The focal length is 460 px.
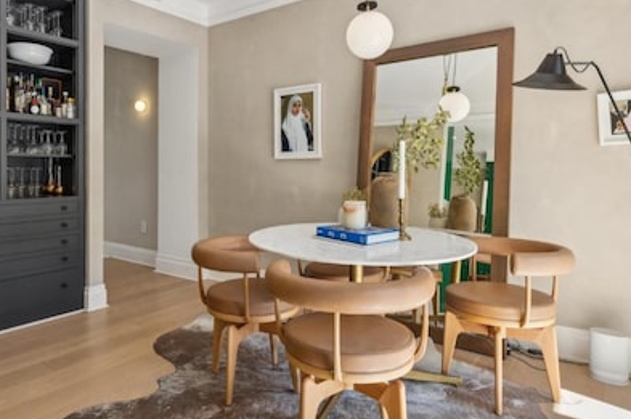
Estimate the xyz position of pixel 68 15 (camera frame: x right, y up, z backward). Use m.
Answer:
(-2.05, 1.61, -3.50)

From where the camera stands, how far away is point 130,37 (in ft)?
13.2

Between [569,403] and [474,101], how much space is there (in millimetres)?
1824

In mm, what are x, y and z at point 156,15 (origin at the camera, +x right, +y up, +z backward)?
(-1495, 1822, -4042)

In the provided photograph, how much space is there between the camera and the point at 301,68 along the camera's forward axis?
401 centimetres

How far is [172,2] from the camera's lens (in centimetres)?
413

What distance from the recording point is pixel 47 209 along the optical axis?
3.28 meters

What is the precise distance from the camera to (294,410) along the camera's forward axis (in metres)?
2.25

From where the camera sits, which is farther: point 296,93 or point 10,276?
point 296,93

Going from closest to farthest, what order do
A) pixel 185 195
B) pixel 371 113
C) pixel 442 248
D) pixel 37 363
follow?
pixel 442 248, pixel 37 363, pixel 371 113, pixel 185 195

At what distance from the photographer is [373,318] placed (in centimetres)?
203

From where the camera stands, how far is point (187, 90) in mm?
4626

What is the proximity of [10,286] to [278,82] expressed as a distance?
273 cm

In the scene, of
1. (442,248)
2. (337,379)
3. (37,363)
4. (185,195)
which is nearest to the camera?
(337,379)

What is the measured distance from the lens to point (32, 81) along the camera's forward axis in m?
3.35

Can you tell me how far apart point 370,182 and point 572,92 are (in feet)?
4.65

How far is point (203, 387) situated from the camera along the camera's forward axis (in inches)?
95.6

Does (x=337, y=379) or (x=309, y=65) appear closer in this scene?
(x=337, y=379)

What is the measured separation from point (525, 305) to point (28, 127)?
362cm

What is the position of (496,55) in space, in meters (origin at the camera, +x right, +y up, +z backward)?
(1.17, 1.02, -3.11)

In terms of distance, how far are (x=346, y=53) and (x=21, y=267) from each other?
3.00 meters

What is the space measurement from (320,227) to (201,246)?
2.17 ft

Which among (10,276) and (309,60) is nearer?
(10,276)
